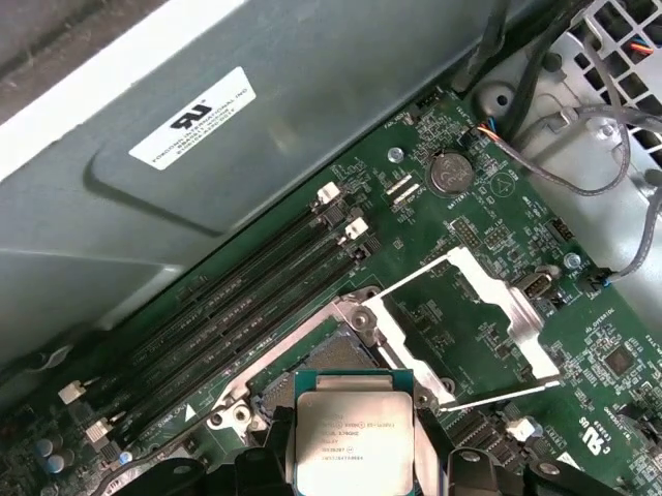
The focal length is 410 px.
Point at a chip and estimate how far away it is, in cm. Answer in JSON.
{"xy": [619, 361], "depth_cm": 19.6}
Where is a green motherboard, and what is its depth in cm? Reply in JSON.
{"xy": [159, 371], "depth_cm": 19.2}
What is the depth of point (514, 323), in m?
0.15
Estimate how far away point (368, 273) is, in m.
0.20
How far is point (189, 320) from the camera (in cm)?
19.5
